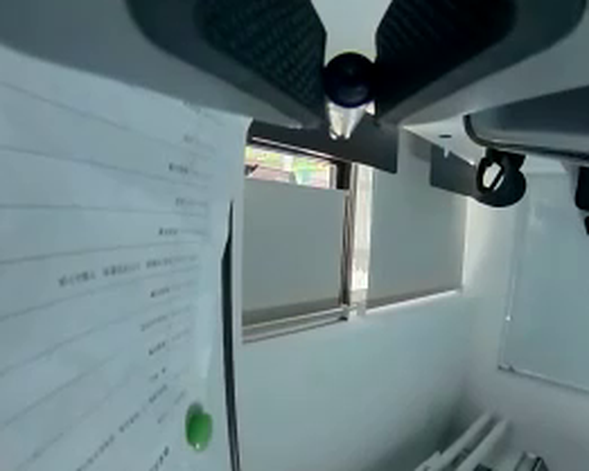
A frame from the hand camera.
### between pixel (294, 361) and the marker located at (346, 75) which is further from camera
pixel (294, 361)

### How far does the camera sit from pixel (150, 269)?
approximately 0.16 metres

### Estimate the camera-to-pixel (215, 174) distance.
approximately 0.21 metres

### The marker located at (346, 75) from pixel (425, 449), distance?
approximately 2.84 metres

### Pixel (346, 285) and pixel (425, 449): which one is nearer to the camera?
pixel (346, 285)

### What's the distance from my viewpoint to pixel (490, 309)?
approximately 2.40 metres

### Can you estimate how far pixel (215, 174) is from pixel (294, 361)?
approximately 1.38 metres

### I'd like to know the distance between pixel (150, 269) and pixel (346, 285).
approximately 1.63 metres

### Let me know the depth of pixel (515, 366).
approximately 2.18 metres

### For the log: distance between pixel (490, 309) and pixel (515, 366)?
approximately 0.50 metres

